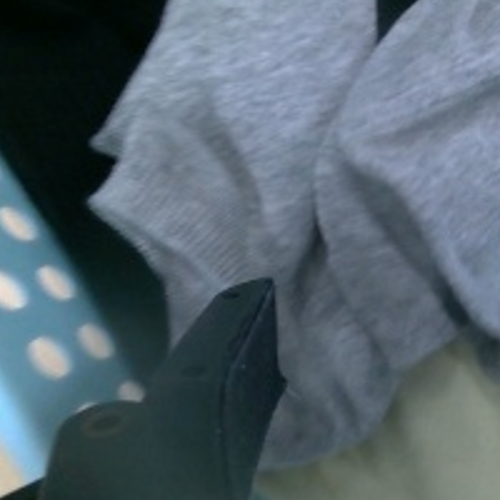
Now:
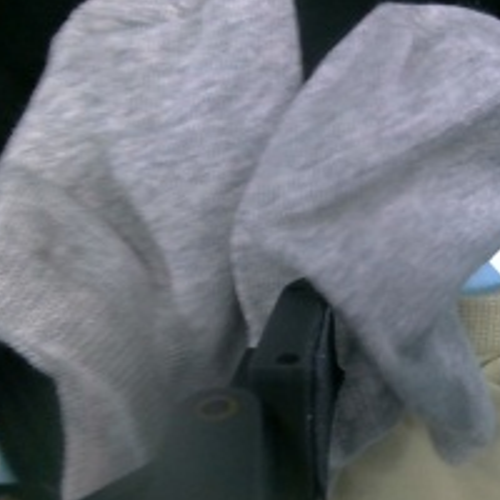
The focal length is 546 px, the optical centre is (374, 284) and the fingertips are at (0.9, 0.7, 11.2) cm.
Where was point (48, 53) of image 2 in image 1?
[163, 13]
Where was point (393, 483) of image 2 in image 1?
[441, 409]
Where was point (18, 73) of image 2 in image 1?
[126, 38]
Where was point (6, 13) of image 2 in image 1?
out of view
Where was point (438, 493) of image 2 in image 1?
[482, 421]
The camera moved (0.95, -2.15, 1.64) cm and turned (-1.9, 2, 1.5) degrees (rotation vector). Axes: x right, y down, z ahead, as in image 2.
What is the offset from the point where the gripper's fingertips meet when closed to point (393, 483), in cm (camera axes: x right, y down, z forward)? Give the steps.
Same point in image 1: (441, 409)
Lens distortion: small
With the camera's turn undone = (441, 409) rotated by (1.9, -2, -1.5) degrees = (424, 388)
Shift in y = 388 − 483 = -95 px
Pixels from centre = 388 − 284 = 104 px
Depth = (focal length × move down − pixels from centre × move ahead) / shift = (546 × (-2.15) − 104 × 1.64) / (-95) = (-1173.9 − 170.56) / (-95) = -1344.46 / (-95) = 14.2 cm
Right of the camera = (x − centre x) × depth / focal length = (393 − 374) × 14.2 / 546 = 0.5 cm
Down from the camera = (y − centre y) × depth / focal length = (483 − 284) × 14.2 / 546 = 5.2 cm
From the fingertips = (right, down, depth) − fingertips = (0.5, 5.2, 14.2) − (0.9, 0.7, 11.2) = (-0.4, 4.5, 3.0) cm
Would closing now pinch that exact spot? no
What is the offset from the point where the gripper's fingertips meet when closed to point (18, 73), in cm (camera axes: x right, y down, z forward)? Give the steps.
Same point in image 1: (126, 38)
Lens distortion: small
With the camera's turn undone = (126, 38) rotated by (1.9, -2, -1.5) degrees = (92, 19)
Shift in x = 92 − 18 = 74 px
Pixels from centre = 92 − 374 = -282 px
Depth = (focal length × move right − pixels from centre × move ahead) / shift = (546 × 0.95 − (-282) × 1.64) / 74 = (518.7 − (-462.48)) / 74 = 981.18 / 74 = 13.3 cm
Right of the camera = (x − centre x) × depth / focal length = (18 − 374) × 13.3 / 546 = -8.7 cm
Down from the camera = (y − centre y) × depth / focal length = (73 − 284) × 13.3 / 546 = -5.1 cm
From the fingertips = (right, down, depth) − fingertips = (-8.7, -5.1, 13.3) − (0.9, 0.7, 11.2) = (-9.6, -5.8, 2.1) cm
Would closing now pinch that exact spot? no
